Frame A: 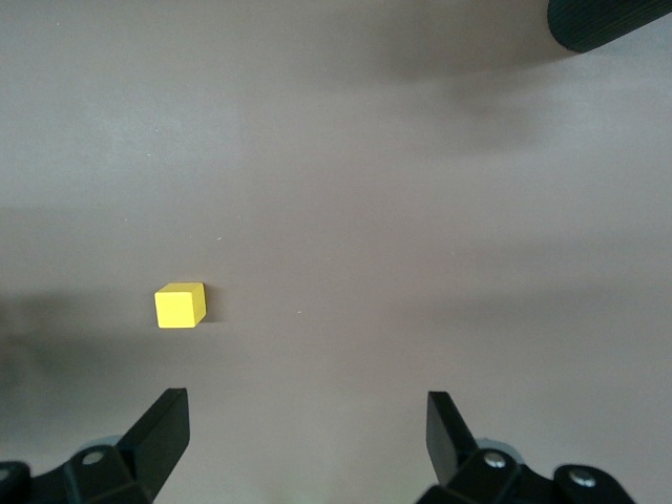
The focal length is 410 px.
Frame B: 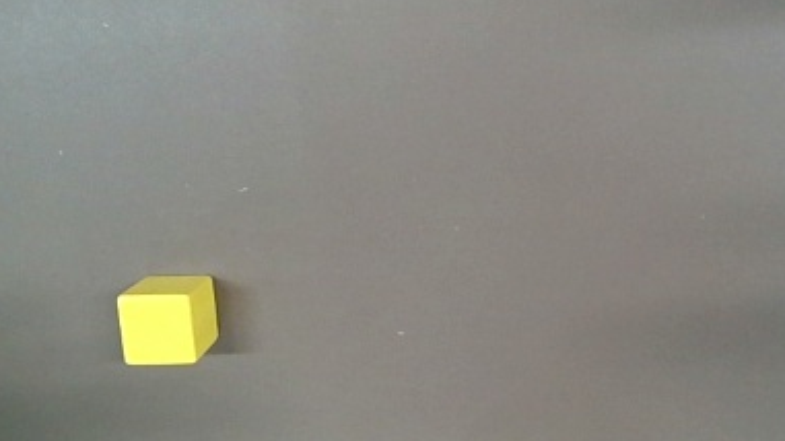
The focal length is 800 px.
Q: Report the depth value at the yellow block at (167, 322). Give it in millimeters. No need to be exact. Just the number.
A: 528
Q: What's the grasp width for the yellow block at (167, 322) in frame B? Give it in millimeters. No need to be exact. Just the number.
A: 66
